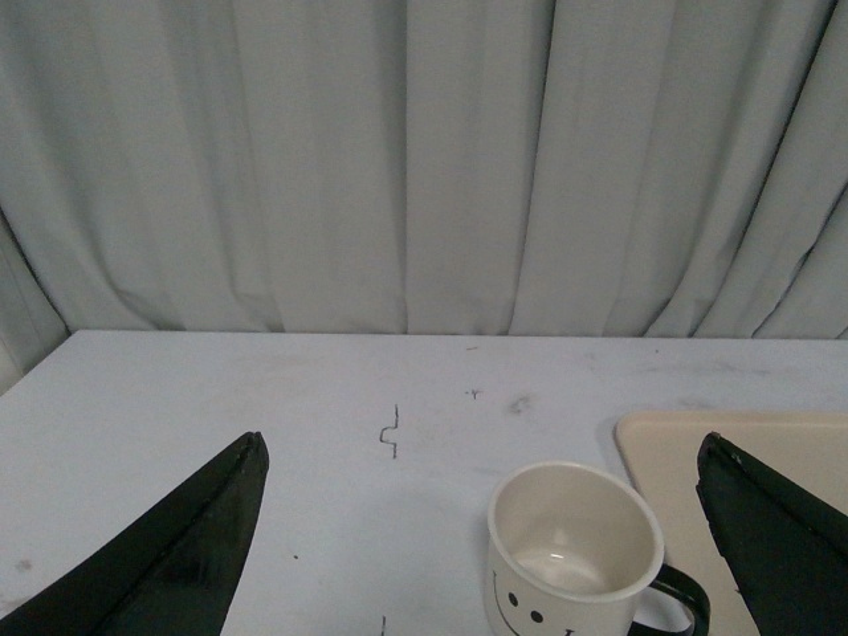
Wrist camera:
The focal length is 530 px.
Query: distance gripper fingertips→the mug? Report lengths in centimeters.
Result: 30.9 centimeters away.
